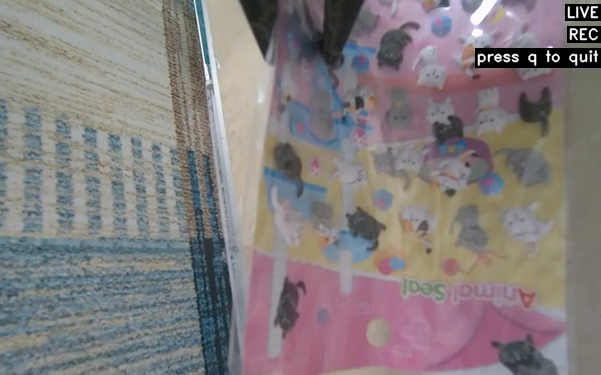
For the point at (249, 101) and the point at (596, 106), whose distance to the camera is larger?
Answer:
The point at (249, 101)
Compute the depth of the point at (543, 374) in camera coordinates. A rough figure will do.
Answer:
8 centimeters
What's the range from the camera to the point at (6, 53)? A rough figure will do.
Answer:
18 centimeters
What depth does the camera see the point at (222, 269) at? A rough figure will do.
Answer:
23 centimeters
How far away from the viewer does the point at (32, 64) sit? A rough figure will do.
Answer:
18 centimeters
